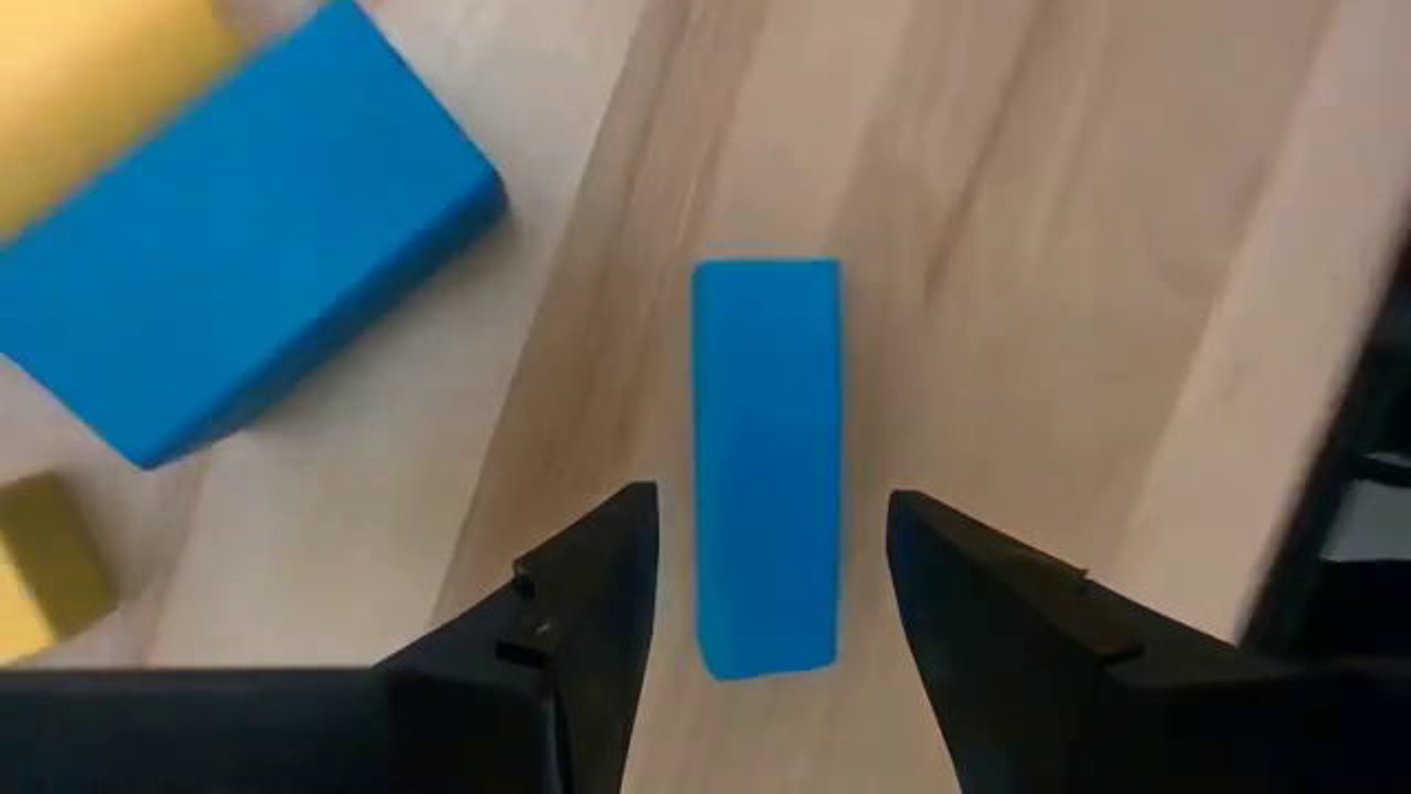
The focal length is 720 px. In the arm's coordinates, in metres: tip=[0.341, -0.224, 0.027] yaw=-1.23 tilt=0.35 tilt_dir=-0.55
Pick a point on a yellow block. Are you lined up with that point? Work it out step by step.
Yellow block: pixel (56, 585)
Going straight down, the gripper lands at: (745, 501)
Error right in the image ≈ -0.107 m
Error up in the image ≈ -0.008 m
Image right, in the arm's axes = (cos(yaw), sin(yaw)) = (cos(-1.23), sin(-1.23)) = (0.334, -0.942)
Image up, in the arm's axes = (-sin(yaw), cos(yaw)) = (0.942, 0.334)
Move = error right * image right + error up * image up = -0.107 * (0.334, -0.942) + (-0.008) * (0.942, 0.334) = (-0.043, 0.098) m
New position = tip + move = (0.341, -0.224) + (-0.043, 0.098) = (0.298, -0.126) m
Length of the move = sqrt((-0.043)^2 + 0.098^2) = 0.107 m
Lined up (within 0.02 m)? 0.107 >= 0.02, so no
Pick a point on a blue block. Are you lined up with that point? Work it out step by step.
Blue block: pixel (217, 263)
Going straight down, the gripper lands at: (745, 501)
Error right in the image ≈ -0.074 m
Error up in the image ≈ 0.040 m
Image right, in the arm's axes = (cos(yaw), sin(yaw)) = (cos(-1.23), sin(-1.23)) = (0.334, -0.942)
Image up, in the arm's axes = (-sin(yaw), cos(yaw)) = (0.942, 0.334)
Move = error right * image right + error up * image up = -0.074 * (0.334, -0.942) + 0.040 * (0.942, 0.334) = (0.013, 0.083) m
New position = tip + move = (0.341, -0.224) + (0.013, 0.083) = (0.354, -0.141) m
Length of the move = sqrt(0.013^2 + 0.083^2) = 0.084 m
Lined up (within 0.02 m)? 0.084 >= 0.02, so no
